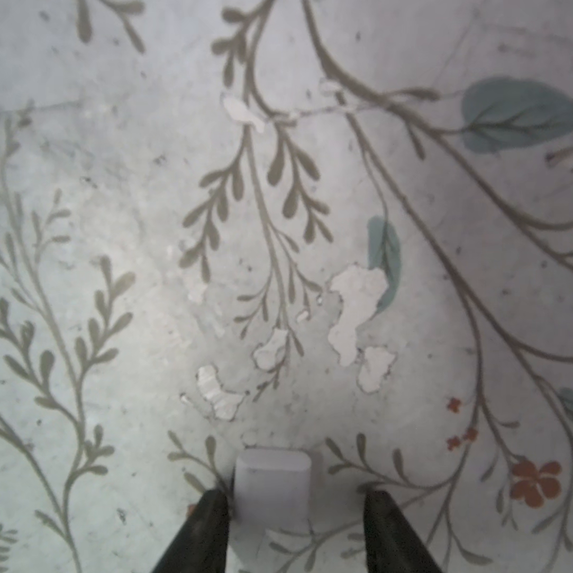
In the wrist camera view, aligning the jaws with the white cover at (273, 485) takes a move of 6 mm left and 9 mm up.
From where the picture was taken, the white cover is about 92 mm away.
